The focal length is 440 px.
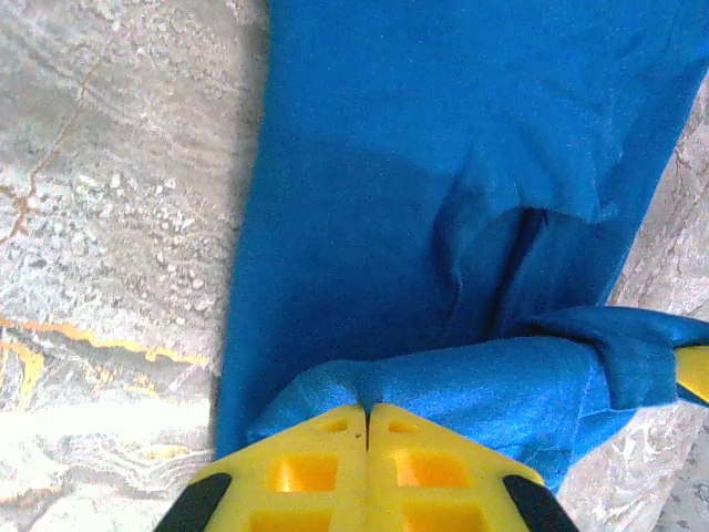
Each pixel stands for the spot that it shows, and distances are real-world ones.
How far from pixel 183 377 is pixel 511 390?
4.54 inches

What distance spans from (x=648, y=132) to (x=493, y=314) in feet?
0.459

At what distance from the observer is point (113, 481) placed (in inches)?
5.60

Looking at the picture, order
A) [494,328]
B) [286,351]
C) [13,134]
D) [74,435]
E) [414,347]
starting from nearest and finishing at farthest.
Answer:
1. [13,134]
2. [74,435]
3. [286,351]
4. [414,347]
5. [494,328]

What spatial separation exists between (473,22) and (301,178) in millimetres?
88

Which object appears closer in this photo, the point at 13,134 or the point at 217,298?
the point at 13,134

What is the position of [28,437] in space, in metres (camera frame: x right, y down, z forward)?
(-0.095, 0.049, 0.124)

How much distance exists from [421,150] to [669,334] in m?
0.155

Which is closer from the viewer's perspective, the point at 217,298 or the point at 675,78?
the point at 217,298

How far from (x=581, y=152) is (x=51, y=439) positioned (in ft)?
0.781

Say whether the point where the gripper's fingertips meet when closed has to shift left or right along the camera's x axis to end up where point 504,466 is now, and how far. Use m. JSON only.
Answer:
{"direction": "right", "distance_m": 0.021}

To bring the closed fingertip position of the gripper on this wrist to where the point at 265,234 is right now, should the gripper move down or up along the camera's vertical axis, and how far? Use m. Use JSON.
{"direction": "up", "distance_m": 0.046}

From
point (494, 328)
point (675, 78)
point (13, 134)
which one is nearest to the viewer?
point (13, 134)

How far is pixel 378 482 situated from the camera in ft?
0.200

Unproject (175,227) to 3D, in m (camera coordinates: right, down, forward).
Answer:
(-0.055, -0.012, 0.128)

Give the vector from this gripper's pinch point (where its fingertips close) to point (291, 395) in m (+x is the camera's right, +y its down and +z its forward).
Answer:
(-0.022, 0.004, 0.041)

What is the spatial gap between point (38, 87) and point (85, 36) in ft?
0.054

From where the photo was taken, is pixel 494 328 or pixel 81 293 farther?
pixel 494 328

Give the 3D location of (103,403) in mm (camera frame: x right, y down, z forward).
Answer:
(-79, 42, 133)

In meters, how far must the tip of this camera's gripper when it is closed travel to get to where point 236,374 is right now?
0.075

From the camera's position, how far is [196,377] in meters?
0.147

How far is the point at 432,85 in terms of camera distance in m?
0.159

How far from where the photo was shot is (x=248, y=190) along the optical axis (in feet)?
0.450

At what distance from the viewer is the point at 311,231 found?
0.152m

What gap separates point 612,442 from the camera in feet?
1.296

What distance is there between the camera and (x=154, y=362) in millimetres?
137

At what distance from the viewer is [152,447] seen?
0.479ft
